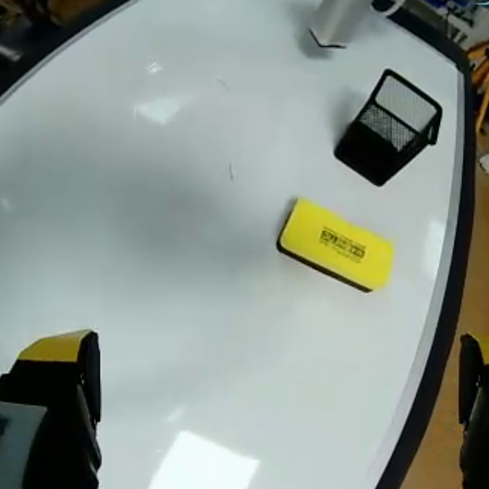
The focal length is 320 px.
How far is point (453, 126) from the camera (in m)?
0.48
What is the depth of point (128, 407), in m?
0.20
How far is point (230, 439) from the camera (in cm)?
20.7
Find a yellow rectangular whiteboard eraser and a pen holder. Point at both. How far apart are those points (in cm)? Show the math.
Yellow rectangular whiteboard eraser: at (340, 249), depth ≈ 28.6 cm
Pen holder: at (398, 123), depth ≈ 28.1 cm
Offset in the image plane ≈ 13.0 cm
Depth offset = 28.6 - 28.1 = 0.5 cm
Straight-line distance = sqrt(offset in the image plane^2 + depth offset^2) = sqrt(13.0^2 + 0.5^2) = 13.0 cm
